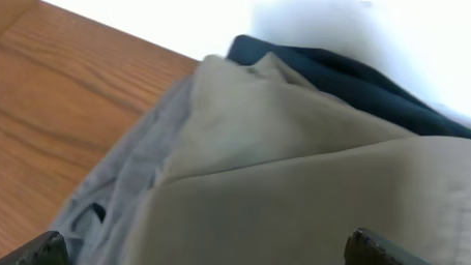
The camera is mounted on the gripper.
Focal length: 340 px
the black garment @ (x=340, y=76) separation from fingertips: 7 inches
